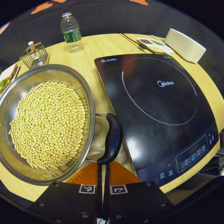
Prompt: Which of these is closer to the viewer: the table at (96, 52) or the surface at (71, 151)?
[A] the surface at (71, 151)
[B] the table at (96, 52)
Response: A

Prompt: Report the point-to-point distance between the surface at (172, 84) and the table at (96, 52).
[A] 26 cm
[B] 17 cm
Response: A

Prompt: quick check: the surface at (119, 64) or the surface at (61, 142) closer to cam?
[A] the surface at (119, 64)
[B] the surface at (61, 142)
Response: B

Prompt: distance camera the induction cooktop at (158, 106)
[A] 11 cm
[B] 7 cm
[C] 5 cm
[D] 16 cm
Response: D

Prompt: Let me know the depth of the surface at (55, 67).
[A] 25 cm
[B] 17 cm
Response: B

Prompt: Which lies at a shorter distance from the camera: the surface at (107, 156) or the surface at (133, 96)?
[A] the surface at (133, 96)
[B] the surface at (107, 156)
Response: B

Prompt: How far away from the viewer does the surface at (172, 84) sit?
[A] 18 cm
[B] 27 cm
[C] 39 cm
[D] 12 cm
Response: A

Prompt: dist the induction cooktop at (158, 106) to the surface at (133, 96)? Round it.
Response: 5 cm

